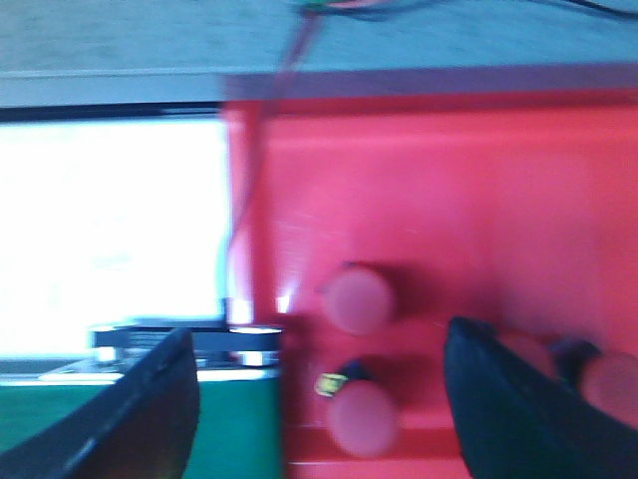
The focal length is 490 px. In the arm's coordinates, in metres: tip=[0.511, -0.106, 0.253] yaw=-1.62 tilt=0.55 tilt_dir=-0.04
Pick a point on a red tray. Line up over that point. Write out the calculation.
Red tray: pixel (494, 202)
Spot straight below the gripper: (329, 337)
Gap right in the picture: about 0.115 m
Gap up in the picture: about 0.088 m
Picture right, in the arm's axes = (cos(yaw), sin(yaw)) = (cos(-1.62), sin(-1.62)) = (-0.049, -0.999)
Picture up, in the arm's axes = (-sin(yaw), cos(yaw)) = (0.999, -0.049)
Move = gap right * picture right + gap up * picture up = 0.115 * (-0.049, -0.999) + 0.088 * (0.999, -0.049) = (0.082, -0.119) m
Goal = tip + move = (0.511, -0.106) + (0.082, -0.119) = (0.593, -0.225) m
Length of the move = sqrt(0.082^2 + (-0.119)^2) = 0.145 m
Lined up to begin with (within 0.02 m)? 0.145 >= 0.02, so no
